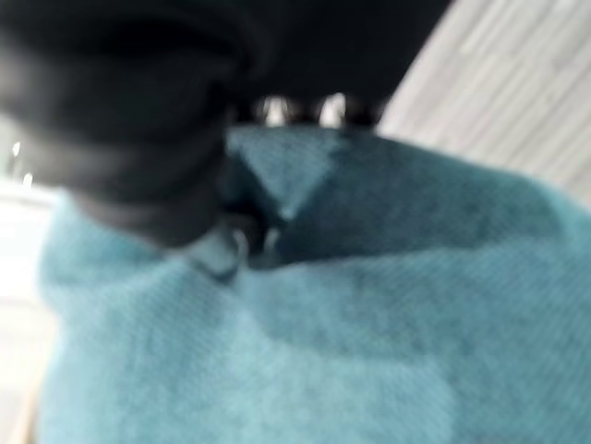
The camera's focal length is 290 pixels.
camera range to the surface at (257, 400): 3.0 inches
estimated 3D distance, the surface at (90, 340) to the surface at (340, 131): 3.7 inches
the surface at (420, 340) distance from viewpoint: 3.0 inches
lens-to-surface at (413, 389) distance: 2.8 inches
depth at the surface at (340, 131): 3.5 inches
depth to the surface at (542, 349): 2.9 inches
